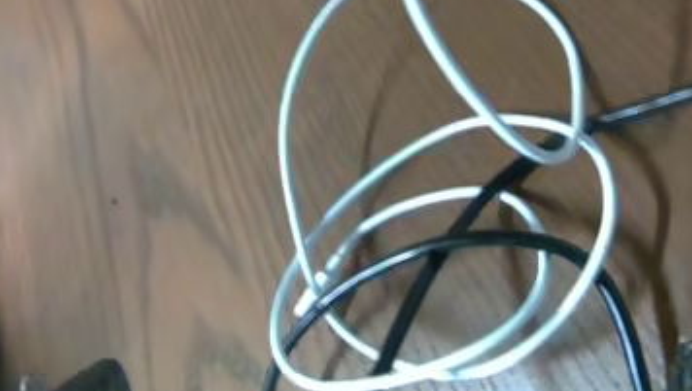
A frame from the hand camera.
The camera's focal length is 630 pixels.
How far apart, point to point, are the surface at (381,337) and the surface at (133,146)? About 19.4 centimeters.
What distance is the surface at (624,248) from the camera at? It's 16.7 centimeters away.
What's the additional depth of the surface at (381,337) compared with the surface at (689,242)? That's about 5.5 centimeters.
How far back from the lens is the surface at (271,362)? Looks like 24.1 centimeters.
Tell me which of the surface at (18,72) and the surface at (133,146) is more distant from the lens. It would be the surface at (18,72).
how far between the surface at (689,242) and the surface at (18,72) Somewhere around 46.0 centimeters.
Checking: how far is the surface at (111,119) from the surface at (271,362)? Straight line: 19.2 centimeters.
